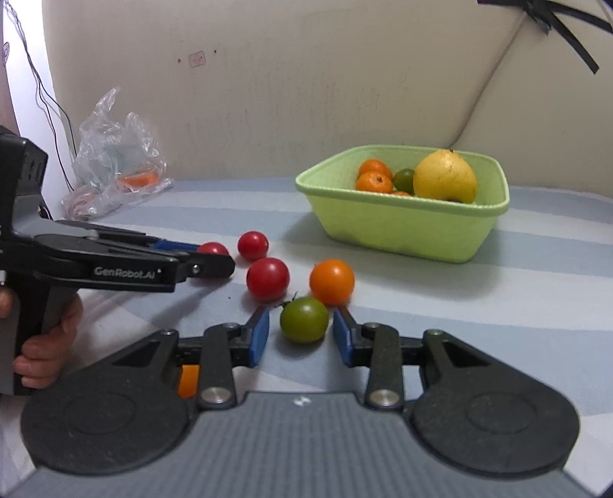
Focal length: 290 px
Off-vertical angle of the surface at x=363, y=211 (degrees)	17°
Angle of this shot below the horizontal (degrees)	33°
